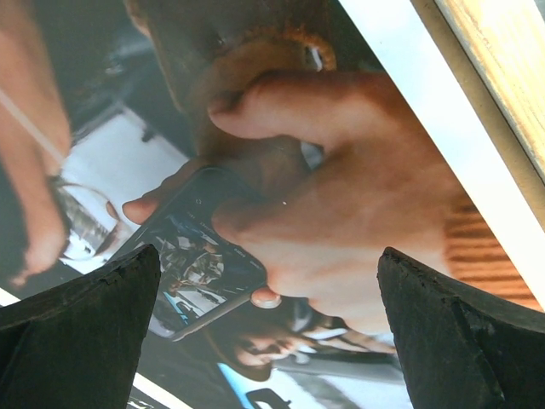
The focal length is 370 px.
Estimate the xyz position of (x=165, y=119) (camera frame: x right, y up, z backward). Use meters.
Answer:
(-0.042, 0.034, -0.146)

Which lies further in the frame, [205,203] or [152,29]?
[205,203]

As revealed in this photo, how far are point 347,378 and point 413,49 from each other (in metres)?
0.208

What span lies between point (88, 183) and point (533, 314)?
0.571 ft

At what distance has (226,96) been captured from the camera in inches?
5.37

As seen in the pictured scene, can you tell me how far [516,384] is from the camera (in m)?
0.065

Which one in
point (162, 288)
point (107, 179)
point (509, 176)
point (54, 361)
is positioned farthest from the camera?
point (162, 288)

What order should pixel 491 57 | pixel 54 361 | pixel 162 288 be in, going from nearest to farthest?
pixel 54 361, pixel 491 57, pixel 162 288

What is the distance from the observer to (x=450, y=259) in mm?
166

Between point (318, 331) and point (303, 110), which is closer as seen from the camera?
point (303, 110)

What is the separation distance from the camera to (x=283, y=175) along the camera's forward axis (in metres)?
0.153

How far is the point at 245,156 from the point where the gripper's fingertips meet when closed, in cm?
4.0

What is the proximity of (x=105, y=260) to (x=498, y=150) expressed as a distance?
7.73 inches

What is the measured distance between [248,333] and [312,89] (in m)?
0.158

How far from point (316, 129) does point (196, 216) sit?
7.2 centimetres

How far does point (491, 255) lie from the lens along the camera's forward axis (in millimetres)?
161

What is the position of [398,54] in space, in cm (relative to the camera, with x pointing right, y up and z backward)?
(4.0, 4.8, -11.8)

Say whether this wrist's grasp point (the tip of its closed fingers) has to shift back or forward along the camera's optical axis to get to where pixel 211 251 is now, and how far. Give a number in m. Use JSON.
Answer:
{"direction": "forward", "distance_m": 0.038}

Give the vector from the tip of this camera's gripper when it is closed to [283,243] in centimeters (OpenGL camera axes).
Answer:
(0.7, 0.1, -2.8)

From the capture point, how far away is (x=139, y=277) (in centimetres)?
12.6

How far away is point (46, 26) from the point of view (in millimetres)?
131

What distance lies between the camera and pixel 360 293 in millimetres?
190

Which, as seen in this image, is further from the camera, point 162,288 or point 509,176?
point 162,288

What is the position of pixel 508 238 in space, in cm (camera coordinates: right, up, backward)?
(10.0, -1.4, -15.3)

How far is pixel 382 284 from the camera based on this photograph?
143 mm

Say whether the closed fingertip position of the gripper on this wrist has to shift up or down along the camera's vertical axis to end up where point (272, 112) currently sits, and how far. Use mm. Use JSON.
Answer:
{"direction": "up", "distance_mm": 53}

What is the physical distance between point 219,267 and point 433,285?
12.0 centimetres
